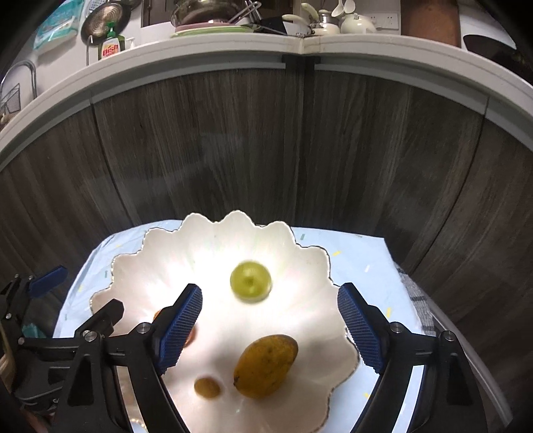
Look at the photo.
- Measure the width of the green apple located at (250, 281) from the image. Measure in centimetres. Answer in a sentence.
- A gripper closing on the green apple located at (250, 281) needs an opening of about 4.8 centimetres.
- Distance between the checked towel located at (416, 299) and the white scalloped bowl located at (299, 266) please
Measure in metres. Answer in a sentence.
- The segment joining the checked towel located at (416, 299) and the white scalloped bowl located at (299, 266) has a length of 0.190 metres.
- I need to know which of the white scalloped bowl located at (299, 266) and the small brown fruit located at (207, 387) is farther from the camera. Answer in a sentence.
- Of the white scalloped bowl located at (299, 266) and the small brown fruit located at (207, 387), the one with the larger depth is the white scalloped bowl.
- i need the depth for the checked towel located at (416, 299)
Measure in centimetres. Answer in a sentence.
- Seen from the camera, the checked towel located at (416, 299) lies at a depth of 23.2 centimetres.
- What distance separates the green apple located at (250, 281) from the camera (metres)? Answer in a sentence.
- The green apple located at (250, 281) has a depth from the camera of 0.230 metres.
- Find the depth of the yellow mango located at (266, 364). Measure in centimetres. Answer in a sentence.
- In this image, the depth of the yellow mango located at (266, 364) is roughly 15.6 centimetres.
